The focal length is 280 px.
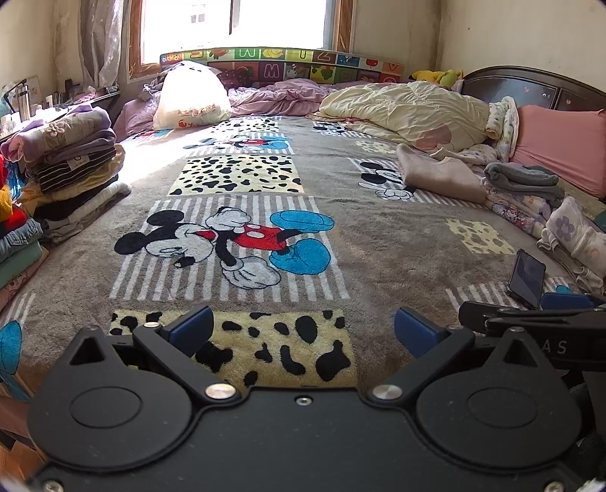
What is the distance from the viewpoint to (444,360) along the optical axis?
2.80 inches

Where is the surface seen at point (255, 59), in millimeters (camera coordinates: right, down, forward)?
(-319, -1217, 1562)

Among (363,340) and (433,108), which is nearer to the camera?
(363,340)

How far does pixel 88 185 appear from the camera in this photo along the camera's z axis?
454mm

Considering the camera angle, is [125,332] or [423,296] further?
[423,296]

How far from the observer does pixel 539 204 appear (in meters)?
0.526

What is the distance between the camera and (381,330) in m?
0.326

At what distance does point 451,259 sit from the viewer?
1.468ft

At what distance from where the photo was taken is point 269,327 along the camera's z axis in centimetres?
32.1

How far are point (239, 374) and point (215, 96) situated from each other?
1.265 m

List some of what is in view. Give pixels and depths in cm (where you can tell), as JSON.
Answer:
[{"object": "white bag", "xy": [189, 94], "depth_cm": 112.7}, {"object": "grey garment", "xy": [522, 179], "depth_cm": 56.4}, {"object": "cream quilt", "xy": [409, 106], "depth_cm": 104.5}, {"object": "pink pillow", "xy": [560, 148]}, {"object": "grey cartoon-mouse blanket", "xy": [378, 242], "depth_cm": 47.7}, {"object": "beige sweater", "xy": [439, 172], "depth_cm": 70.9}]

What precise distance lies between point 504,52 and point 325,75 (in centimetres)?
122.3

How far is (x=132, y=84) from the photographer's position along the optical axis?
1.486 meters

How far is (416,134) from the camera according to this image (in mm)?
1010

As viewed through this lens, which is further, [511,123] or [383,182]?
[511,123]

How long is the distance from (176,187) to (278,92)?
3.544 ft

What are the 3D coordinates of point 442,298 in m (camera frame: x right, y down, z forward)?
(0.206, 0.080, 0.377)
